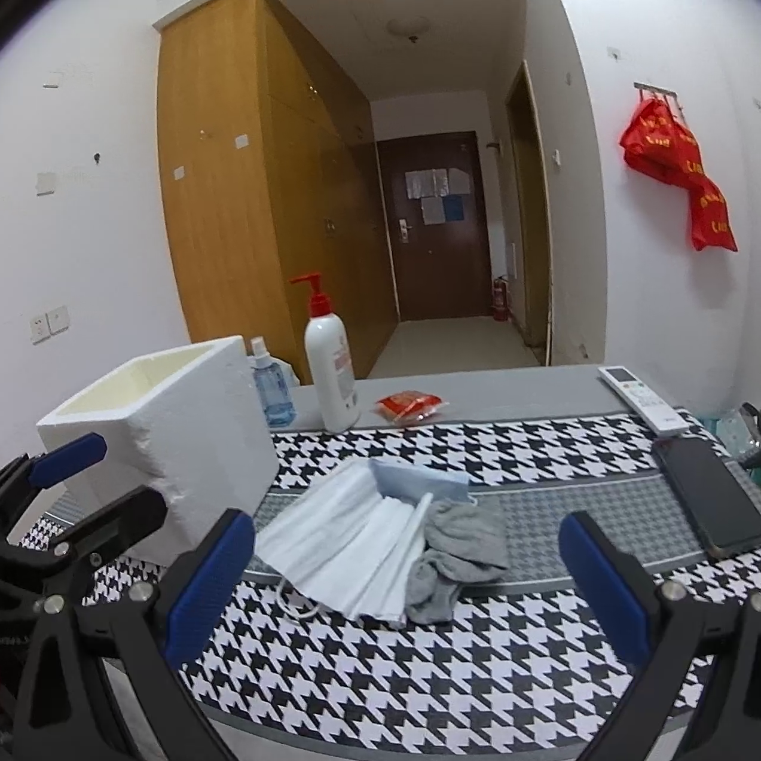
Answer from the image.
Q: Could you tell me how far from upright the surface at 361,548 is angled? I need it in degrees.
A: 57
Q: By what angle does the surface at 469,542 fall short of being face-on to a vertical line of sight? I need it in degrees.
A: 22
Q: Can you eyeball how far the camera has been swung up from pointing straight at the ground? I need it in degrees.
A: 68
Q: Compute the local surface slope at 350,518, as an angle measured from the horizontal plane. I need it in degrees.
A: 62
